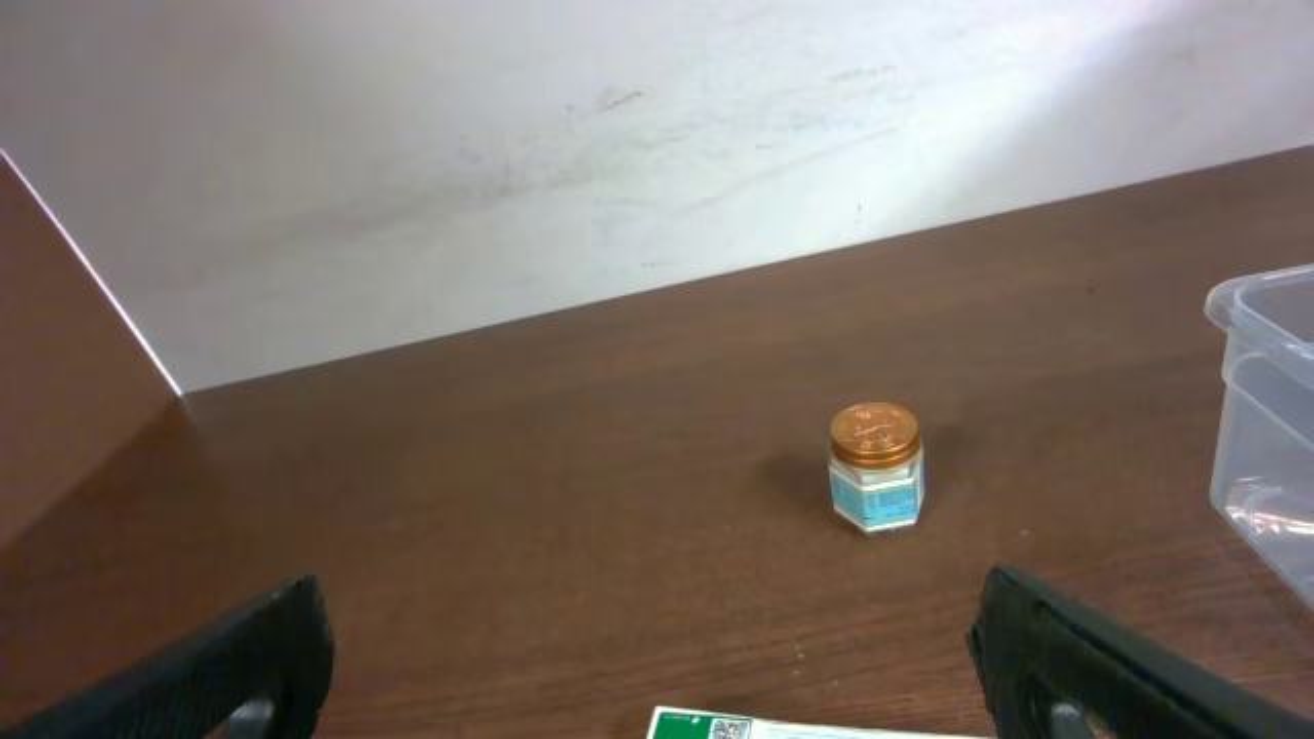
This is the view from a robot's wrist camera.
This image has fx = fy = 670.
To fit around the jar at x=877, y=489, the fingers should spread 1.6 in.
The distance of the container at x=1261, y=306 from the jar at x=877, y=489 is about 6.4 in.
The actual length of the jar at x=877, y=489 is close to 2.4 in.
